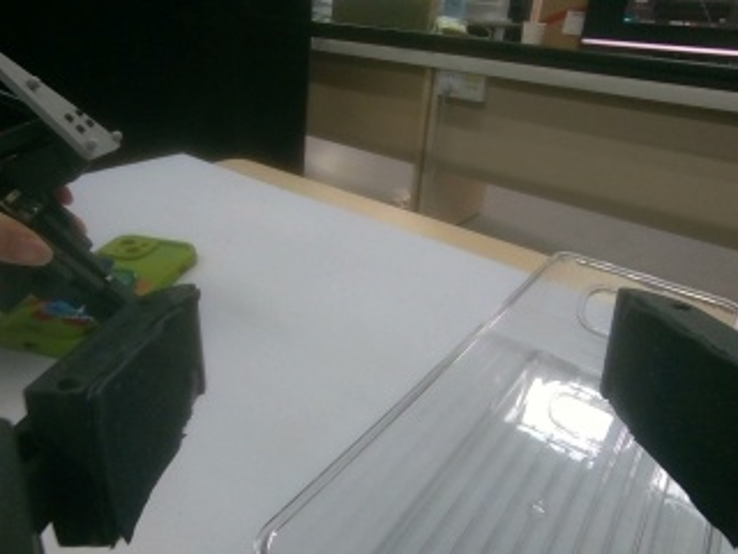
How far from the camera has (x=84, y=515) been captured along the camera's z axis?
64 mm

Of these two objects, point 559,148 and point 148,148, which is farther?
point 559,148

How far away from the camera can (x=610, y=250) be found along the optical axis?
6.857 feet

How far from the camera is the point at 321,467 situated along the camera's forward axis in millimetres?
246

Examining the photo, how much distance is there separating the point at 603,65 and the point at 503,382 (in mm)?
919

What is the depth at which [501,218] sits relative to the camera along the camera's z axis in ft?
7.594

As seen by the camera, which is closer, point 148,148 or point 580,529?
point 580,529

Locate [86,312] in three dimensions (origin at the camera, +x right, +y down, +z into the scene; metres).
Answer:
(-0.175, 0.022, 0.304)

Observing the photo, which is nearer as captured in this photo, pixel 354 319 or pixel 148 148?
pixel 354 319

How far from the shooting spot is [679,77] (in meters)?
0.931

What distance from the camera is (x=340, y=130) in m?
2.023

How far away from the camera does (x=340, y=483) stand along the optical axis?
239 millimetres

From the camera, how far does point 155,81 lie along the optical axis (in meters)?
1.279

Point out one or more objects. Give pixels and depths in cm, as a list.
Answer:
- green case (155, 259): 39.7 cm

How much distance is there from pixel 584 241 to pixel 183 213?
1.979 metres

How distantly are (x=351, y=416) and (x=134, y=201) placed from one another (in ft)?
1.249

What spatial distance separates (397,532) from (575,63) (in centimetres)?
105.5

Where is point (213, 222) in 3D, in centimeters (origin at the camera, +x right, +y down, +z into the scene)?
(-15.6, -5.4, 49.8)
